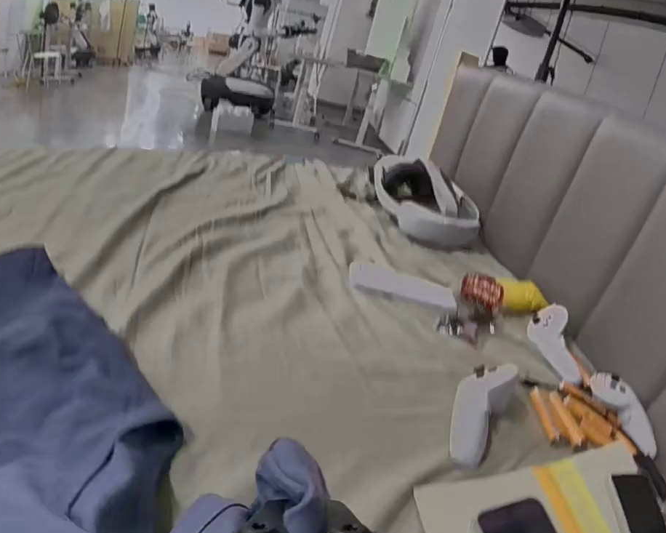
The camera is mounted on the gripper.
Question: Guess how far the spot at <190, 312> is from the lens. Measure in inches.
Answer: Somewhere near 15.9 in.

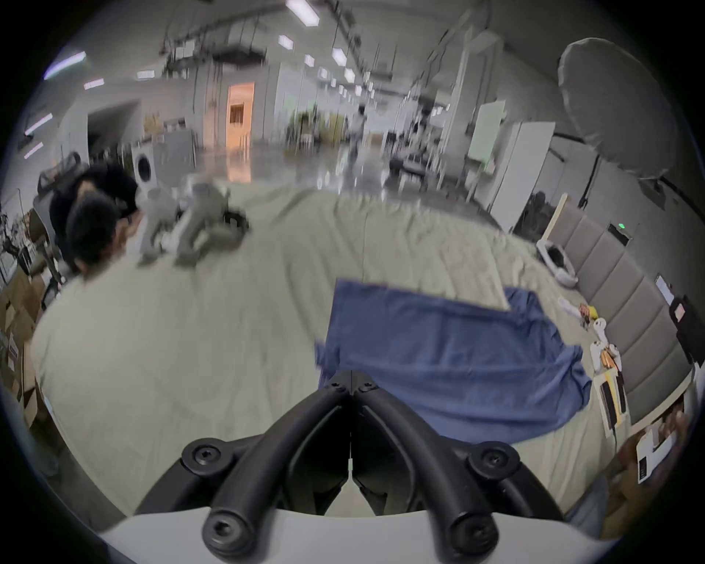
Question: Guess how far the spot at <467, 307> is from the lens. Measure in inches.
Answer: Somewhere near 15.0 in.

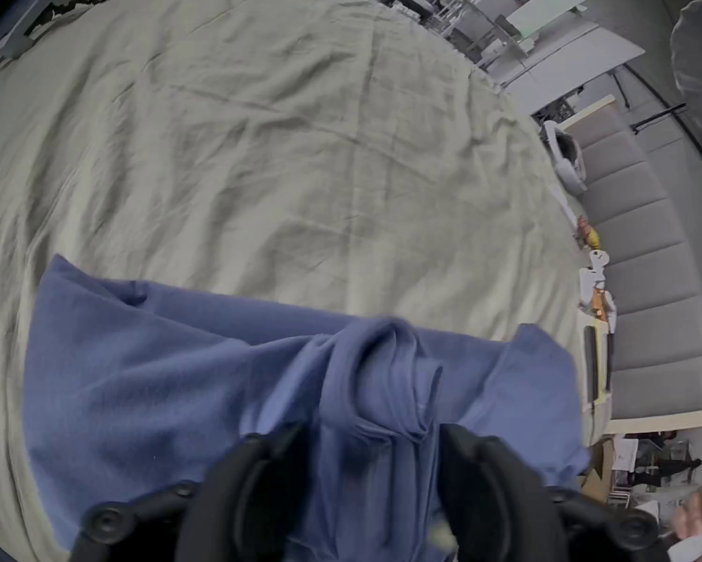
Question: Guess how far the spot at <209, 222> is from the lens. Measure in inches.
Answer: Somewhere near 5.1 in.

